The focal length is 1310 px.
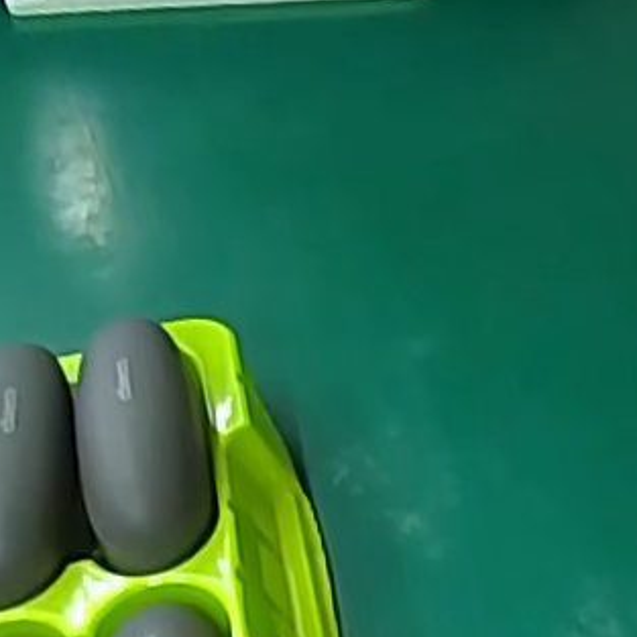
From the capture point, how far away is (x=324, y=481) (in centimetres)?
32.5

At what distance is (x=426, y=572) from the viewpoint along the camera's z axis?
0.997 ft

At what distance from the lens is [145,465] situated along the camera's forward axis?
28.1 centimetres

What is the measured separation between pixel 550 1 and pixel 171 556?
349 millimetres

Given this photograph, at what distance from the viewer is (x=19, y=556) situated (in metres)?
0.280

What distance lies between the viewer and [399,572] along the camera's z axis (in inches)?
12.02

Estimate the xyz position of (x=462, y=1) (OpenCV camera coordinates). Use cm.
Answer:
(6.0, -13.1, 53.4)

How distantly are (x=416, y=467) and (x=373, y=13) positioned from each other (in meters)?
0.253

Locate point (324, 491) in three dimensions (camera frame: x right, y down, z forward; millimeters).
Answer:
(2, 42, 322)

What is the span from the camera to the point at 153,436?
0.285 meters

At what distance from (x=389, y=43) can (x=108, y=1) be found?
12.0 centimetres

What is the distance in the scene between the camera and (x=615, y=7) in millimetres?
543

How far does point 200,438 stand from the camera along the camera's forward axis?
29.6cm

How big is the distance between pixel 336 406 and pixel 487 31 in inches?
9.10

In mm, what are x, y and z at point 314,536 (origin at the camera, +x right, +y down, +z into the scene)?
(-1, 51, 309)

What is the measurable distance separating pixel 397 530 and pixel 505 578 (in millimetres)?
29

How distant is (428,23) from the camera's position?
0.515 m

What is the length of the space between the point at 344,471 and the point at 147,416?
0.062 m
